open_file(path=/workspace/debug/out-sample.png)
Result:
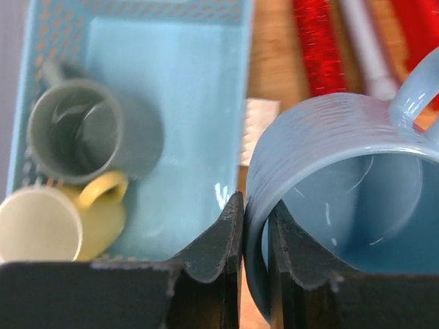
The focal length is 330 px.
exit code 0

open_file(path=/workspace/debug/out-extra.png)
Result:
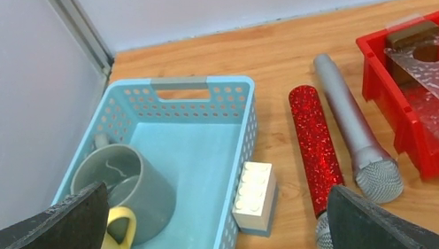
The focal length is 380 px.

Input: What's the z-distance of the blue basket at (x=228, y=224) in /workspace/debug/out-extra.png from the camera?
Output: 39 cm
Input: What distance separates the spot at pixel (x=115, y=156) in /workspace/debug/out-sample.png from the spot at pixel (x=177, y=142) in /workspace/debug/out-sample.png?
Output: 9 cm
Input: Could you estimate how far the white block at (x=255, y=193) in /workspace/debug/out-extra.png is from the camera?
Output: 40 cm
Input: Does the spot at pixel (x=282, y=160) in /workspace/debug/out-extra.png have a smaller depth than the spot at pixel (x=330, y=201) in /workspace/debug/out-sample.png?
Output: No
